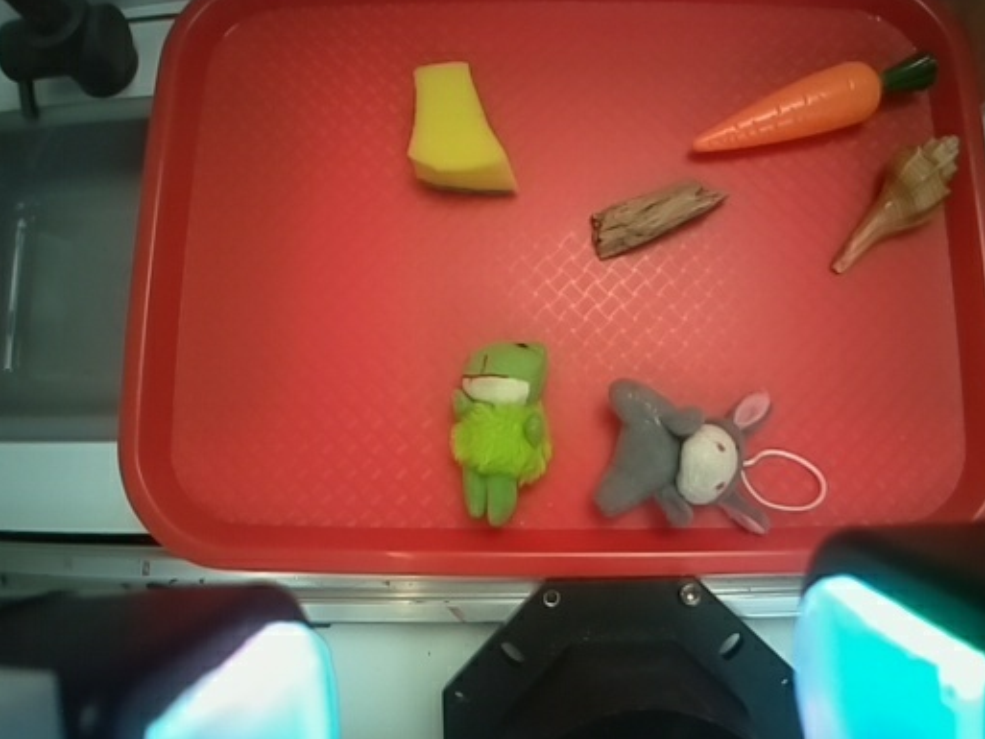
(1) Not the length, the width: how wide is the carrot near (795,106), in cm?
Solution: roughly 2.8 cm
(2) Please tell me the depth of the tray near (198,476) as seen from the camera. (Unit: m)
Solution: roughly 0.287 m
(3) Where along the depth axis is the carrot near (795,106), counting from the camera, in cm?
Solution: roughly 29.4 cm
